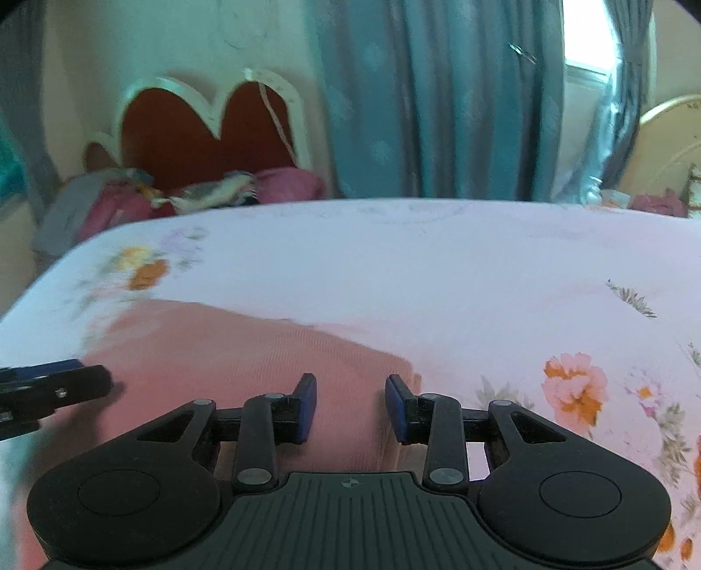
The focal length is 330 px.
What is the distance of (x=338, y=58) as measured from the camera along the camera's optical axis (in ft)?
2.83

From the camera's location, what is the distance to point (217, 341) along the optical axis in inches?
6.59

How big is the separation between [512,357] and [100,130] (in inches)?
78.07

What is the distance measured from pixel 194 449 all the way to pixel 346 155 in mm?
1173

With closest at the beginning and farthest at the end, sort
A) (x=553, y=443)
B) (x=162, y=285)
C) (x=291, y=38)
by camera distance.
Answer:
1. (x=553, y=443)
2. (x=162, y=285)
3. (x=291, y=38)

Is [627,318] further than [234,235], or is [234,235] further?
[234,235]

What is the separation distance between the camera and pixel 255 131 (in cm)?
110.1

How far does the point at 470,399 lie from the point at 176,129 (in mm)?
1499

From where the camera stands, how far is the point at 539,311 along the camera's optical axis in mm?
185

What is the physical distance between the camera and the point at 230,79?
983 millimetres

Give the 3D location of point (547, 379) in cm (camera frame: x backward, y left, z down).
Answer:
(-14.6, -10.3, 4.0)

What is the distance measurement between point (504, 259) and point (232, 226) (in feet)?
0.87

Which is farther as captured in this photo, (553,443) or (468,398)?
(468,398)

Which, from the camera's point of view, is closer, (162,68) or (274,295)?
(274,295)

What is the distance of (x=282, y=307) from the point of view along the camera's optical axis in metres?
0.22

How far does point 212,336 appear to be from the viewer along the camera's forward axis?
0.559 feet

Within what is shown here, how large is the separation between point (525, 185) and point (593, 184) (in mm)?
284

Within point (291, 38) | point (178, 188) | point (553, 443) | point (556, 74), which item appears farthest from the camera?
point (178, 188)

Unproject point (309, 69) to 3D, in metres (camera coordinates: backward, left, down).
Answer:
(-0.967, 0.151, -0.861)

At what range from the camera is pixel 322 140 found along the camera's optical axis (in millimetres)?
1132

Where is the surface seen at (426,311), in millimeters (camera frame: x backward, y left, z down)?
(-198, -47, 4)

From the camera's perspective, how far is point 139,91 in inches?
39.65

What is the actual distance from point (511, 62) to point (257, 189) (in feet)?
3.25
